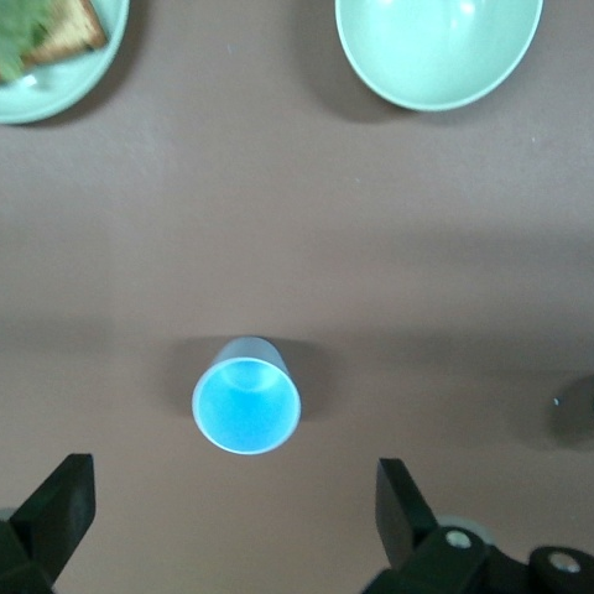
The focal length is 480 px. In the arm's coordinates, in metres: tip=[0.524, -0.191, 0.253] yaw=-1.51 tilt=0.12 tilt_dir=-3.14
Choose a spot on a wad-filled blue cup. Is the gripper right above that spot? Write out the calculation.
Wad-filled blue cup: pixel (246, 402)
Where the gripper would land: (256, 311)
Error right in the image ≈ -0.010 m
Error up in the image ≈ -0.077 m
Image right, in the arm's axes = (cos(yaw), sin(yaw)) = (cos(-1.51), sin(-1.51)) = (0.061, -0.998)
Image up, in the arm's axes = (-sin(yaw), cos(yaw)) = (0.998, 0.061)
Move = error right · image right + error up · image up = -0.010 · (0.061, -0.998) + (-0.077) · (0.998, 0.061) = (-0.077, 0.005) m
Goal = tip + move = (0.524, -0.191) + (-0.077, 0.005) = (0.447, -0.186) m
Length of the move = √((-0.077)² + 0.005²) = 0.077 m
Lined up (within 0.02 m)? 0.077 ≥ 0.02, so no
